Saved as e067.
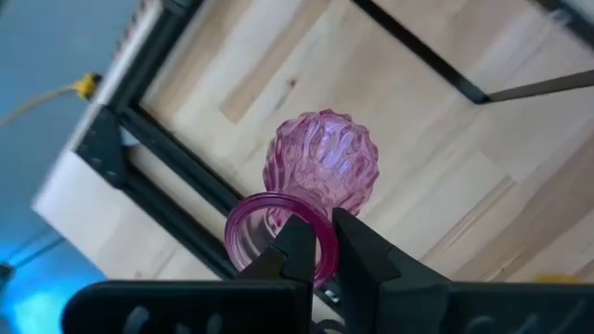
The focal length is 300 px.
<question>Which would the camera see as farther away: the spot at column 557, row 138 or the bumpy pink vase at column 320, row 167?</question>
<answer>The spot at column 557, row 138 is further.</answer>
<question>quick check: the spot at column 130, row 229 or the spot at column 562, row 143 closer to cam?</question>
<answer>The spot at column 562, row 143, by the look of it.</answer>
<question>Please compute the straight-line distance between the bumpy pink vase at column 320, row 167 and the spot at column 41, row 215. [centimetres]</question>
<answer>I'd say 39.2 cm.</answer>
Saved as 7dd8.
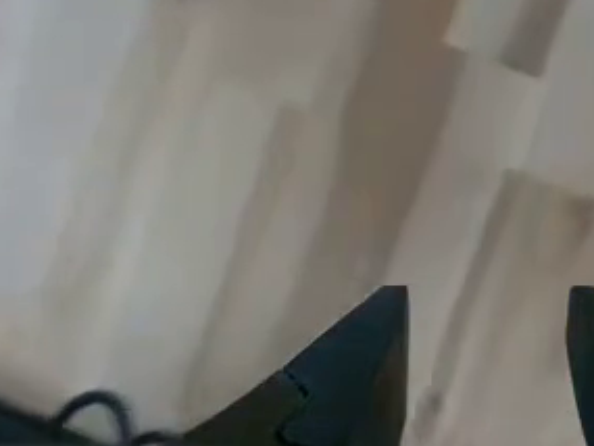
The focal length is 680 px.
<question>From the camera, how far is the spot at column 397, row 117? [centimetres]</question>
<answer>That's 28.7 cm.</answer>
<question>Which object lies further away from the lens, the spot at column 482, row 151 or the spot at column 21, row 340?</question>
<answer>That would be the spot at column 21, row 340.</answer>
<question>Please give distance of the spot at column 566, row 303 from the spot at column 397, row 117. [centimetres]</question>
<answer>Around 10.8 cm.</answer>
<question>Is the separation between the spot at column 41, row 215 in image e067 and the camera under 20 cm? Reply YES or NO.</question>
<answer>NO.</answer>
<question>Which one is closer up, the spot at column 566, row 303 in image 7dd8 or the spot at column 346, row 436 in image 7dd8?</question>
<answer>the spot at column 346, row 436 in image 7dd8</answer>
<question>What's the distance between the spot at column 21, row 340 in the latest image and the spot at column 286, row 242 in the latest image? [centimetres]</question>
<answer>They're about 12.9 cm apart.</answer>
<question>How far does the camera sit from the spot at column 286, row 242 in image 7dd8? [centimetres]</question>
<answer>That's 30.2 cm.</answer>
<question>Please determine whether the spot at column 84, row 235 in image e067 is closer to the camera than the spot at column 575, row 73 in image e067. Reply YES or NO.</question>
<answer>NO.</answer>
